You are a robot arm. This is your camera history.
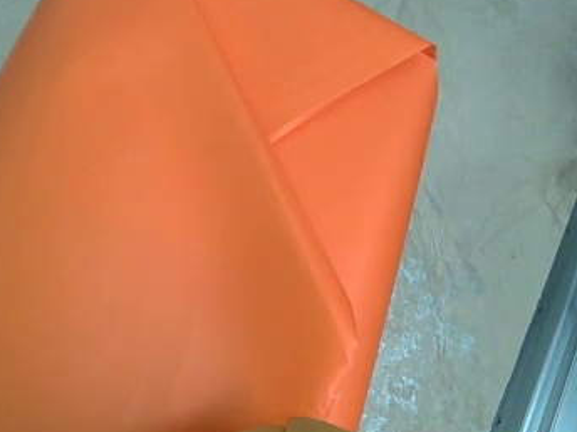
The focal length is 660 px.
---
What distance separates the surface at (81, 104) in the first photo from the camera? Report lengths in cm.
9.1 centimetres
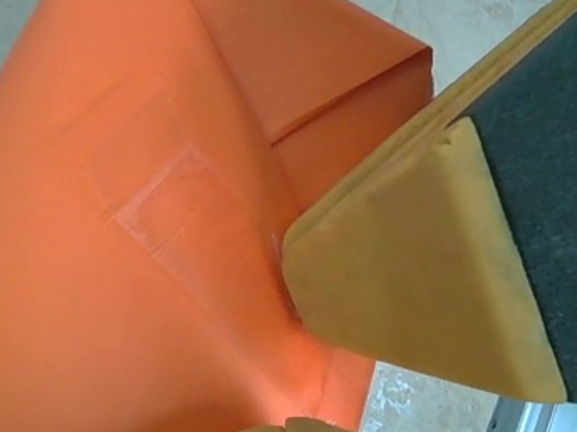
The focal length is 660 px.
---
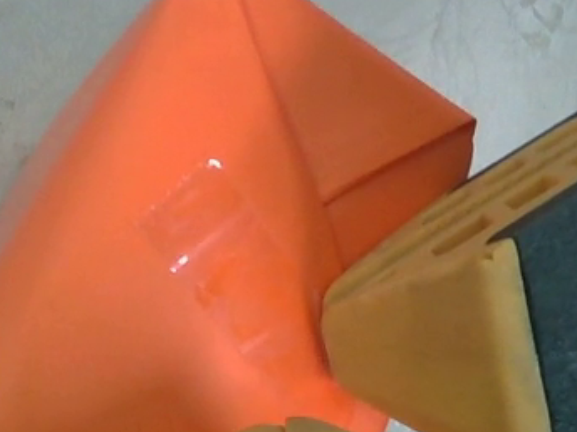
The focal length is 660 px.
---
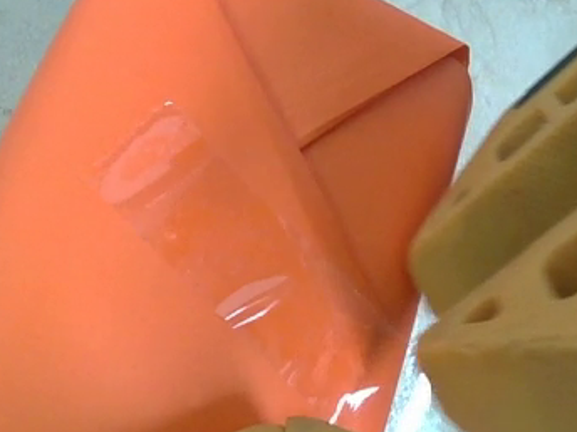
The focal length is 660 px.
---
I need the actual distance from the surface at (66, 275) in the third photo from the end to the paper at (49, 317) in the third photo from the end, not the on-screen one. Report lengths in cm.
0.6 centimetres
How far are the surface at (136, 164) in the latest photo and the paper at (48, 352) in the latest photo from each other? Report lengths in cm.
2.9 centimetres
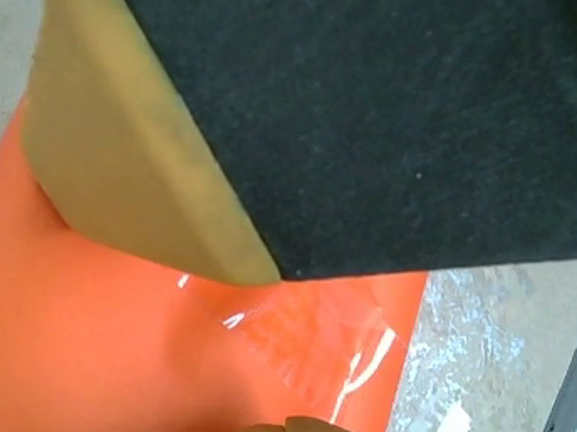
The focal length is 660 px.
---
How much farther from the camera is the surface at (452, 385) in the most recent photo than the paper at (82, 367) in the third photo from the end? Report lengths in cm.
19.9 centimetres
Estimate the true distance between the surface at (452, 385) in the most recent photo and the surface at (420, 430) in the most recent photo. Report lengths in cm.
2.6 centimetres
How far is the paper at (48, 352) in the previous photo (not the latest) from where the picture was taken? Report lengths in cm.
8.2 centimetres
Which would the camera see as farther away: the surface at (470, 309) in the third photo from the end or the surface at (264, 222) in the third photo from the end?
The surface at (264, 222) in the third photo from the end
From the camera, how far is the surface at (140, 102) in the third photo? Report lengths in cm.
10.5 centimetres
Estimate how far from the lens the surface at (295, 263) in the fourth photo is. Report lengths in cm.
10.0 centimetres
